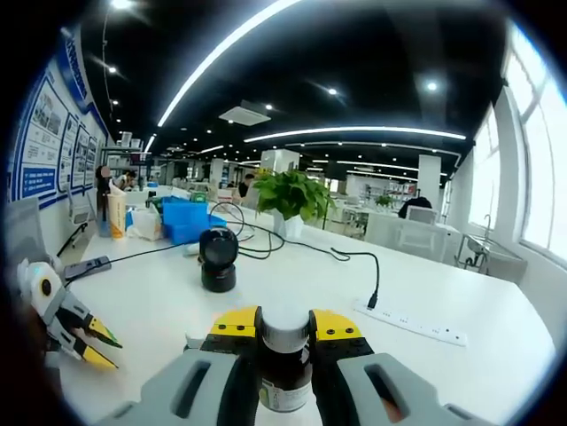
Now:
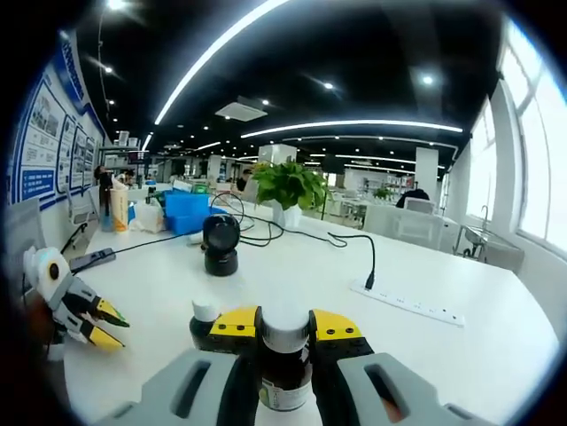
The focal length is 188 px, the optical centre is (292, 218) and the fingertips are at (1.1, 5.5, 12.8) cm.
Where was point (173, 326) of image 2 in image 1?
[169, 344]
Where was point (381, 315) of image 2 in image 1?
[385, 335]
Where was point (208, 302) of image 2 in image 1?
[205, 319]
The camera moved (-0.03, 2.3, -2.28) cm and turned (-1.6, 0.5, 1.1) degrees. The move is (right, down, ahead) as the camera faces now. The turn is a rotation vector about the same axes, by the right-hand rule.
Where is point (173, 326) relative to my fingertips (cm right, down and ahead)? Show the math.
Match in image 1: (169, 344)
Lens distortion: too large to triangulate
Depth ≈ 21.3 cm
Right of the camera ≈ -18.6 cm
Down from the camera ≈ 16.7 cm
From the fingertips = (right, down, depth) - fingertips = (-18.6, 16.7, 21.3) - (1.1, 5.5, 12.8) = (-19.7, 11.2, 8.5) cm
Between the fingers? no
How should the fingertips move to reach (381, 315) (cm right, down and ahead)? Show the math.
Match in image 1: (385, 335)
Lens distortion: too large to triangulate
Depth ≈ 29.6 cm
Right of the camera ≈ 17.1 cm
Down from the camera ≈ 18.6 cm
From the fingertips = (right, down, depth) - fingertips = (17.1, 18.6, 29.6) - (1.1, 5.5, 12.8) = (16.0, 13.1, 16.8) cm
Between the fingers? no
